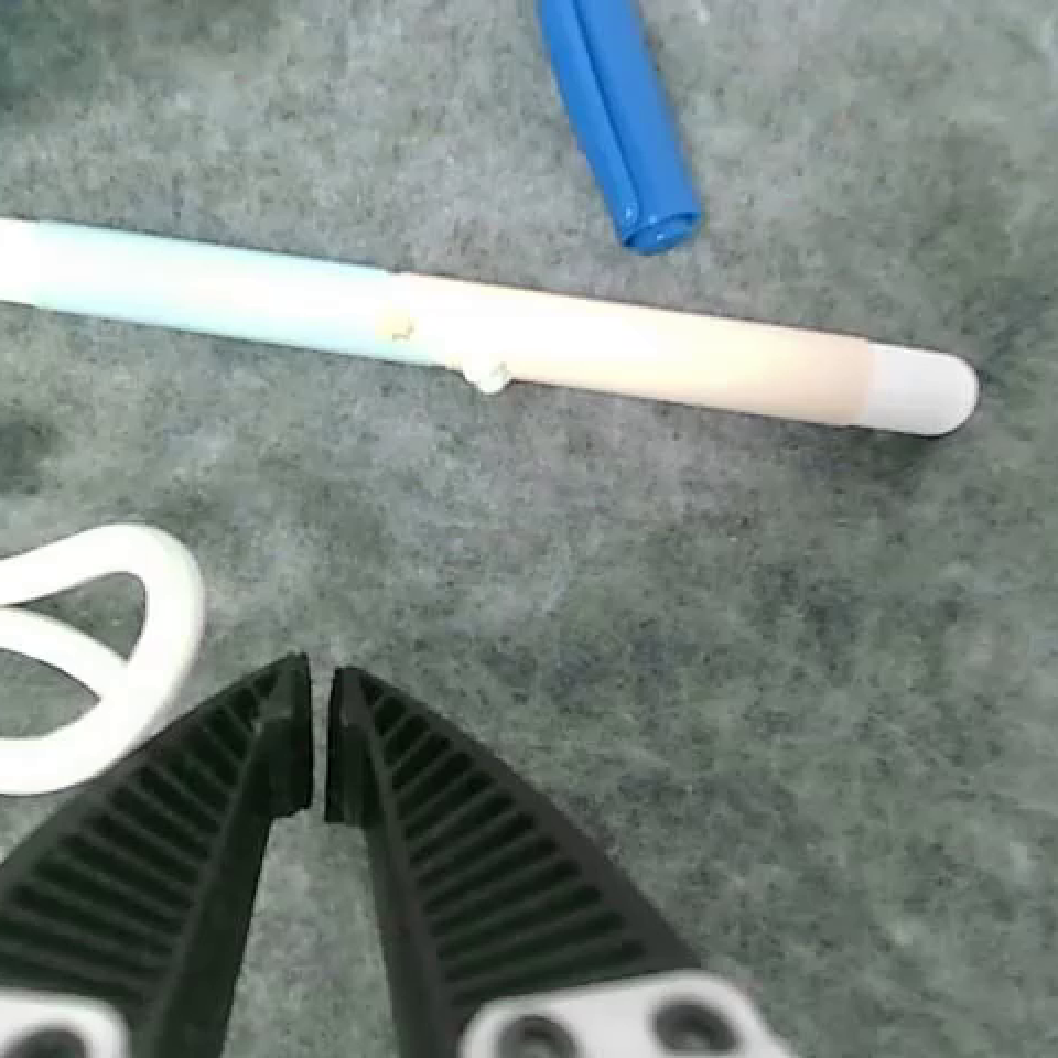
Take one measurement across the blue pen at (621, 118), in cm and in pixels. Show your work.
True size ≈ 1.3 cm
Opposite edges: (575, 134), (667, 103)
Size in pixels = √((667 - 575)² + (134 - 103)²) = 97 px
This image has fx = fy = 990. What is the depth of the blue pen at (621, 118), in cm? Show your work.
Distance from the camera = focal length × true size / size in pixels = 990 × 1.3 / 97 = 13.3 cm
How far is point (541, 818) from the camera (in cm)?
10.2
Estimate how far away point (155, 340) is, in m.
0.148
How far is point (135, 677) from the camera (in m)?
0.132
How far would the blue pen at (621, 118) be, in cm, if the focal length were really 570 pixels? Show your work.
Distance from the camera = focal length × true size / size in pixels = 570 × 1.3 / 97 = 7.6 cm
